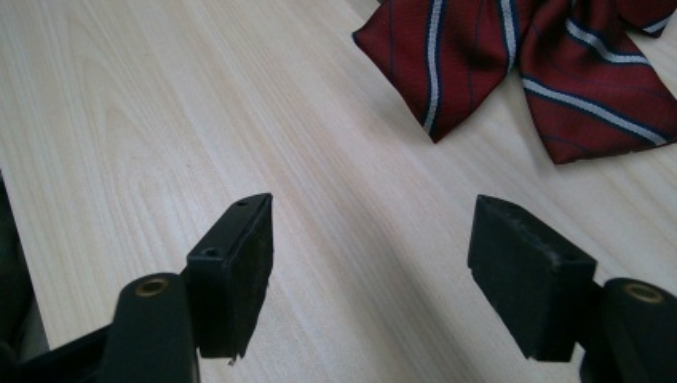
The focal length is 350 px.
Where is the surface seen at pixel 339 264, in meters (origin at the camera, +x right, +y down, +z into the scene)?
(0.001, 0.032, 0.154)

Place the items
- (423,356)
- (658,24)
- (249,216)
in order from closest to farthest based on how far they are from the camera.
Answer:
(249,216) → (423,356) → (658,24)

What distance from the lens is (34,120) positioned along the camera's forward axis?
20.1 cm

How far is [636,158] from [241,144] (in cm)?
18.1

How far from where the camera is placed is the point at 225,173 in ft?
0.570

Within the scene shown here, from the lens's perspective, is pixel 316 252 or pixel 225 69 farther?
pixel 225 69

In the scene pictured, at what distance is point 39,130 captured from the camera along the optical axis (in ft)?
0.651

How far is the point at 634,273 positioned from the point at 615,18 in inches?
4.42

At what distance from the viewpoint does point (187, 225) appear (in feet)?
0.552

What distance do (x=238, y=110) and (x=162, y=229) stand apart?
71 millimetres

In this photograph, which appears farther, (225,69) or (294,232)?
(225,69)

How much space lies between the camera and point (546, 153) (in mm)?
155

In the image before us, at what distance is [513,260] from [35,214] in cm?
22.4

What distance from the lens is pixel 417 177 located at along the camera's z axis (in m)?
0.160

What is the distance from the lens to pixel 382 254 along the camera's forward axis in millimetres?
152

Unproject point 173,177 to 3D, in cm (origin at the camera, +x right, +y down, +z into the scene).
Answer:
(-8.4, -0.7, 17.7)

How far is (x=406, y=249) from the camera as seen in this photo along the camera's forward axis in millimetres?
151
